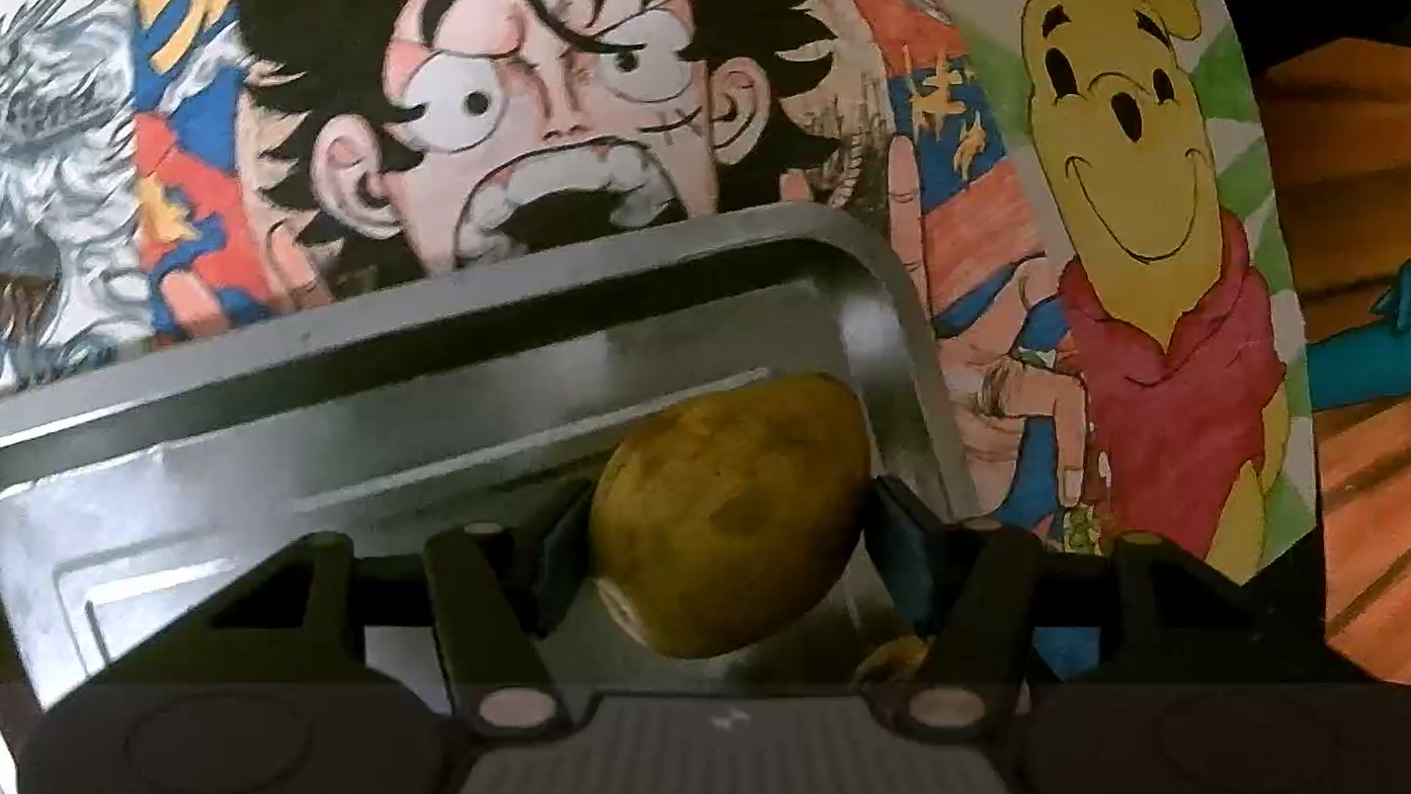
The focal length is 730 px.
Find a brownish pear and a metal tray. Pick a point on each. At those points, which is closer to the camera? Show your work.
Brownish pear: at (730, 516), depth ≈ 12.0 cm
Metal tray: at (230, 363), depth ≈ 14.3 cm
Compare the depths: 12.0 < 14.3
Answer: brownish pear
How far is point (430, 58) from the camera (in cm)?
18.1
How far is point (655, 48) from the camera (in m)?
0.207
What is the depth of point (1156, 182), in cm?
29.8
